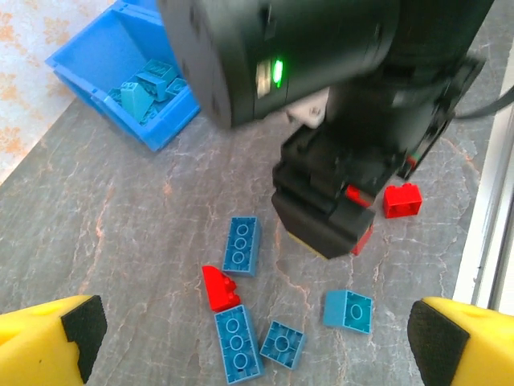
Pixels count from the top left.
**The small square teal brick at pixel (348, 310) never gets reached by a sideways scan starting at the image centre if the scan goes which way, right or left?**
left

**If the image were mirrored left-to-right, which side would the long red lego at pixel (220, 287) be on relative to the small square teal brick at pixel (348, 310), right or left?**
right

